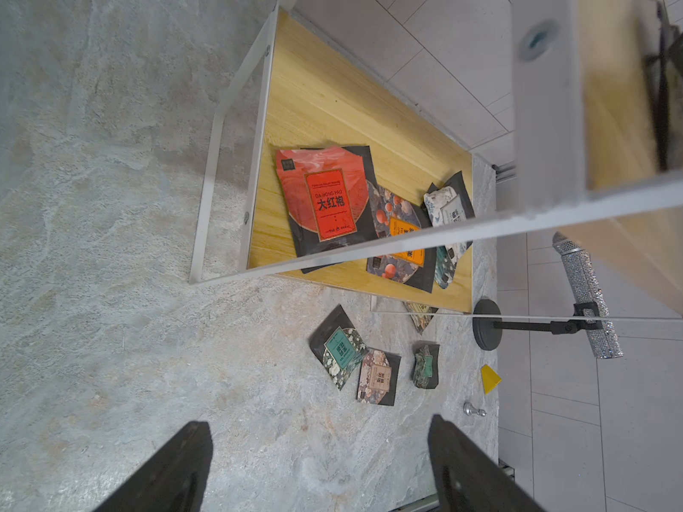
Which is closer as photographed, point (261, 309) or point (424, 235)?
point (424, 235)

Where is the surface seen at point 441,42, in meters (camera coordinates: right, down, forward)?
(0.169, -0.343, 0.522)

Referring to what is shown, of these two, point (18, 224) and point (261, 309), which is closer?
point (18, 224)

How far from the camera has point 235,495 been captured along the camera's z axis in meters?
0.31

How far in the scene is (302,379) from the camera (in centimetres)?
37.8

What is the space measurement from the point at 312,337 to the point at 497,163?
0.68 meters

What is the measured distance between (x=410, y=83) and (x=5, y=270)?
642mm

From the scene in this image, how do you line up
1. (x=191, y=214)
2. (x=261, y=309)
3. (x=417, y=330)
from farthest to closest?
1. (x=417, y=330)
2. (x=261, y=309)
3. (x=191, y=214)

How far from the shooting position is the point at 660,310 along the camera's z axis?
0.57 m

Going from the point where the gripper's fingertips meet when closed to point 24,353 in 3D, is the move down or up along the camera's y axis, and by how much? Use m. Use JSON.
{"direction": "down", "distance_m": 0.022}

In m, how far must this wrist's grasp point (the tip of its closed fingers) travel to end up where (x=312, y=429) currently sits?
0.33

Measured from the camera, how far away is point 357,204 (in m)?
0.24

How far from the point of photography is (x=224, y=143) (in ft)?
1.14

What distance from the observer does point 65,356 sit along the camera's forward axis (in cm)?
23.3

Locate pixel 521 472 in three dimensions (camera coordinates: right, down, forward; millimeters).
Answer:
(419, 475, 679)

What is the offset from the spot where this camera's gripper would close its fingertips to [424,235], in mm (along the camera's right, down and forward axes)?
(30, -60, -9)

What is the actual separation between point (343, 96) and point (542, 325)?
58.6 centimetres

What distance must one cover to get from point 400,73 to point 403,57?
0.095 feet

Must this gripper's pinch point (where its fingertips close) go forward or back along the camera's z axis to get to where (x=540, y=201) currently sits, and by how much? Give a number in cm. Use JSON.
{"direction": "back", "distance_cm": 3.0}

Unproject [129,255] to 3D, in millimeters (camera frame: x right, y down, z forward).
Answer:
(-212, 0, 272)

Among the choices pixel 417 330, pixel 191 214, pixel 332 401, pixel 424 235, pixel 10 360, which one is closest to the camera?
pixel 424 235

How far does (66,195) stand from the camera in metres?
0.25

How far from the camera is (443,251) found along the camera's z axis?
320 mm

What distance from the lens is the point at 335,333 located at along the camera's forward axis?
0.42 meters

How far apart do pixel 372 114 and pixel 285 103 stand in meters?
0.09

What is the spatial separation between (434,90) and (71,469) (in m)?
0.74

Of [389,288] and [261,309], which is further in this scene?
[261,309]
